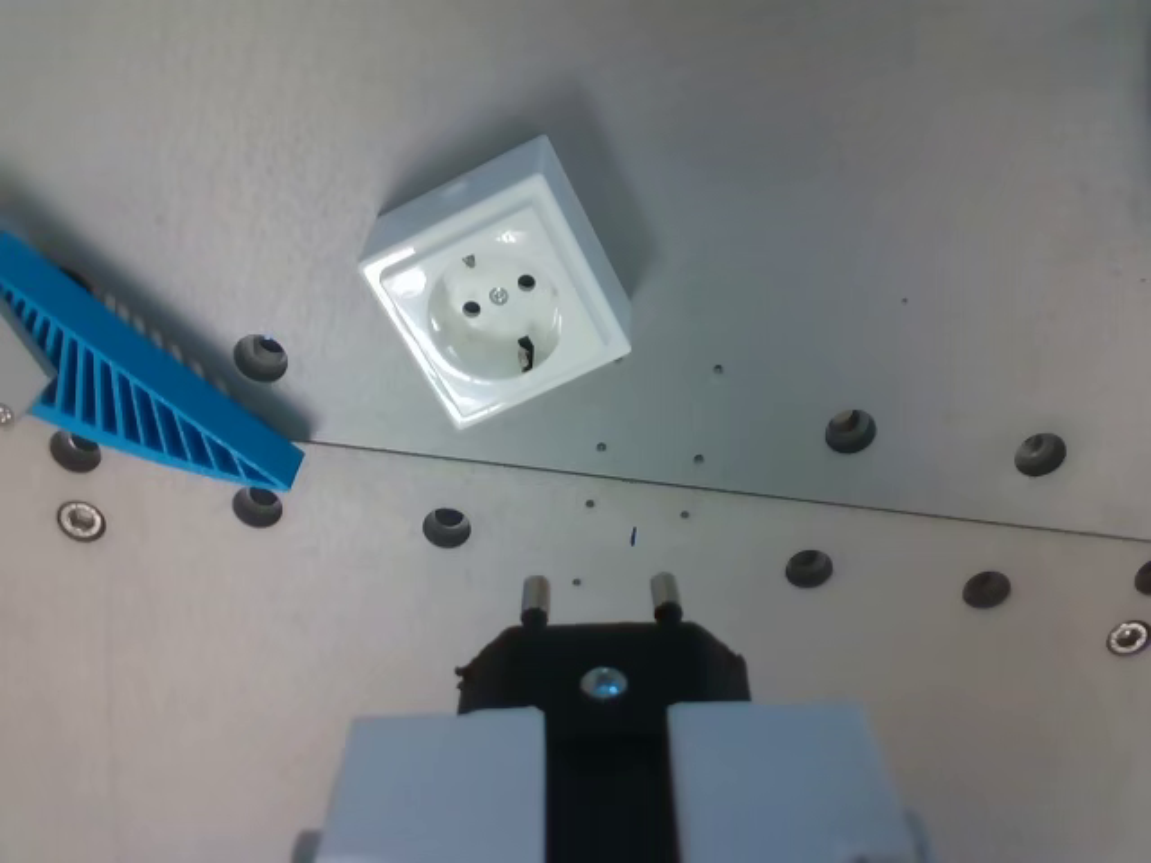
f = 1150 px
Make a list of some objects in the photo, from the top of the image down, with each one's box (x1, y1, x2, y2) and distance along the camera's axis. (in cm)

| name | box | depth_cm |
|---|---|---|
| white power socket | [360, 137, 631, 428] | 33.2 |
| blue plastic bracket | [0, 234, 304, 491] | 35.5 |
| metal screw | [58, 502, 106, 543] | 40.9 |

